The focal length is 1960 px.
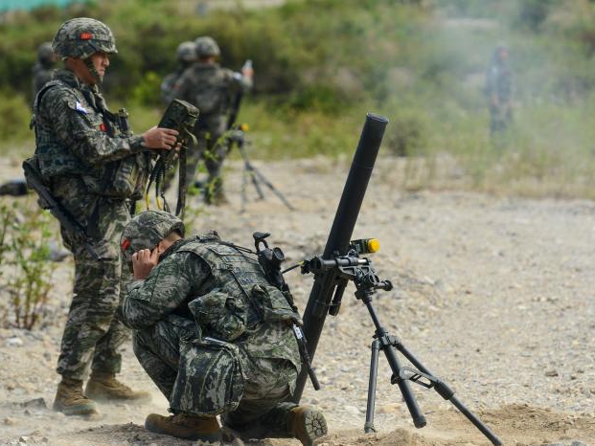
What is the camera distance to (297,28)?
45406mm

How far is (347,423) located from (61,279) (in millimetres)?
5234

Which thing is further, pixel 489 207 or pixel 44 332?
pixel 489 207

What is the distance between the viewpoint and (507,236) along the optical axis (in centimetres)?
1525

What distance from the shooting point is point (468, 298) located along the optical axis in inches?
491

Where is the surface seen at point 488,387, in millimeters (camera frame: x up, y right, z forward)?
(-804, 933, 9585)

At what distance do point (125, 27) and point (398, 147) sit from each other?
874 inches

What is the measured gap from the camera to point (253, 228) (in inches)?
633

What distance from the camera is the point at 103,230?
8.69m

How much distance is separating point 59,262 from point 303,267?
24.6 feet

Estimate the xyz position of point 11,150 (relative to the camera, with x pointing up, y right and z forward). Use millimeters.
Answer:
(1107, -4383, 29991)

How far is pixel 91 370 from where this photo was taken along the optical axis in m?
9.56

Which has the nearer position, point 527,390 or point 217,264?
point 217,264

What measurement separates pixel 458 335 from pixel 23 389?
2711 millimetres

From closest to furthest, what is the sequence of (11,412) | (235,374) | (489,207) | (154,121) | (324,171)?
(235,374) < (11,412) < (489,207) < (324,171) < (154,121)

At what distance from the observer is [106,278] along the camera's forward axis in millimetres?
8775

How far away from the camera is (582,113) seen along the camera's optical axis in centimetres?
2235

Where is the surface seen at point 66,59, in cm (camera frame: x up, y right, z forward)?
(73, -104, 879)

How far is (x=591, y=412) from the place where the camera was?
337 inches

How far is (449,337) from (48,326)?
2435 mm

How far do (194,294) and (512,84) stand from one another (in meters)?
19.1

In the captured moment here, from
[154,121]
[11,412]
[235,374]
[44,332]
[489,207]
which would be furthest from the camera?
[154,121]

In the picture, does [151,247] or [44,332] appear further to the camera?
[44,332]
